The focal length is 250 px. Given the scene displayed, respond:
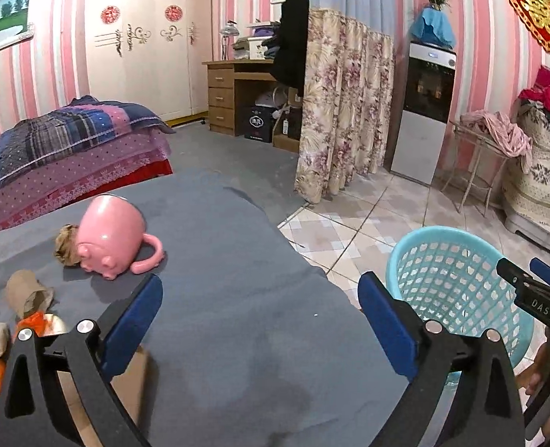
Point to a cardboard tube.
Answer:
(25, 293)

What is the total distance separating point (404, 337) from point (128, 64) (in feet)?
8.989

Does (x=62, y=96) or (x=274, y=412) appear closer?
(x=274, y=412)

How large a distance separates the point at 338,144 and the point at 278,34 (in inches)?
38.17

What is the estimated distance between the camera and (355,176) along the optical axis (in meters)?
1.614

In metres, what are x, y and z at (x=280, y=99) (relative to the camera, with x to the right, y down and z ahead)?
(0.058, -1.055, 1.926)

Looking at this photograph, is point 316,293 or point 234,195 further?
point 234,195

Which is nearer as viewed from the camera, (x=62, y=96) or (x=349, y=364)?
(x=349, y=364)

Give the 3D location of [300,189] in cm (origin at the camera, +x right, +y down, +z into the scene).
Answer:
(12.5, -16.7, 120.5)

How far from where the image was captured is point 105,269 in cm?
21.1

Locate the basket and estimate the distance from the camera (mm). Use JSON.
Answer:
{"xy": [454, 273], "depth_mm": 335}

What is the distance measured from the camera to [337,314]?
0.218 meters

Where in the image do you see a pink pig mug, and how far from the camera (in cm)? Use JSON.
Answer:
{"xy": [111, 239], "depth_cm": 20.7}

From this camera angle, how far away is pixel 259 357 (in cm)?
18.1

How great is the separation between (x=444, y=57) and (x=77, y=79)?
3447 mm

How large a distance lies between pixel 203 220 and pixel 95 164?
92.6 centimetres

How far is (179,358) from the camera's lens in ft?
0.562

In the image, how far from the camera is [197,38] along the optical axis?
85.97 inches

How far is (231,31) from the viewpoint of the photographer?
1.814 meters

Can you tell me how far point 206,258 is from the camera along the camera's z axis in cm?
26.6
